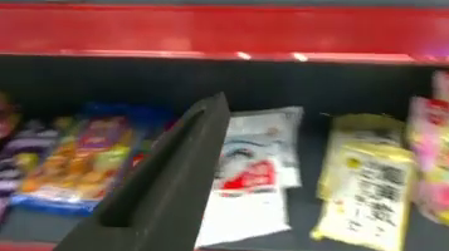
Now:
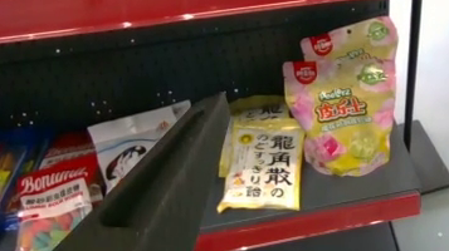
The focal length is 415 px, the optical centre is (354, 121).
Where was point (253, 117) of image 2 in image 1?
[362, 139]
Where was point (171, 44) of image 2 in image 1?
hidden
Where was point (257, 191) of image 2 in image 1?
[356, 225]
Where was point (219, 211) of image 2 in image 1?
[314, 238]
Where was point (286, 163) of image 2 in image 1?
[391, 200]
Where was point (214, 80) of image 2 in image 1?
[330, 93]
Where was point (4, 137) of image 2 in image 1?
[129, 112]
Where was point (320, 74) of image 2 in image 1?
out of view
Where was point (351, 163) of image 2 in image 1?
out of view
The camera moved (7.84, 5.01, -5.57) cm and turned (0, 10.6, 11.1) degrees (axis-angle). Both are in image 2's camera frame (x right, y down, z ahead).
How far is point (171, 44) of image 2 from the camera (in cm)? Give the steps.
Match in image 1: hidden, so can't triangulate
Depth by eye ≈ 72.8 cm
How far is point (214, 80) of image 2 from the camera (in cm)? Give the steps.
Match in image 1: (330, 93)
Lens distortion: small
Corrected for the turn = (330, 93) rotated by (0, -10.6, -11.1) degrees = (247, 105)
Parallax in x = 247 − 214 = 33 px
Pixels from centre = 247 − 354 = -107 px
Depth = (focal length × move right − pixels from centre × move ahead) / parallax = (415 × 7.84 − (-107) × (-5.57)) / 33 = (3253.6 − 595.99) / 33 = 2657.61 / 33 = 80.5 cm
